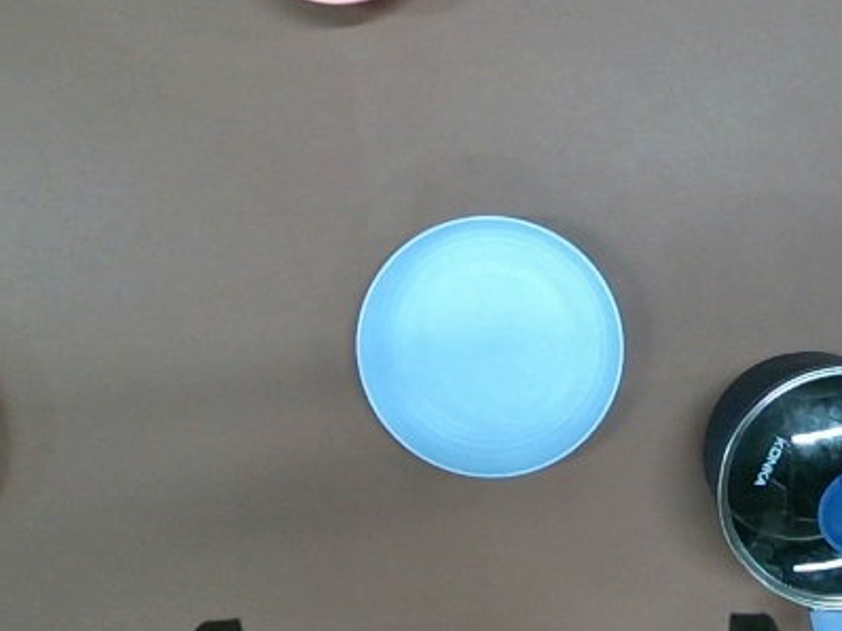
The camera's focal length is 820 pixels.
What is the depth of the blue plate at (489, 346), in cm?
61.3
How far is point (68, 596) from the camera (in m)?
0.673
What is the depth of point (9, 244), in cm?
63.3
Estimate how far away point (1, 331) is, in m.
0.642
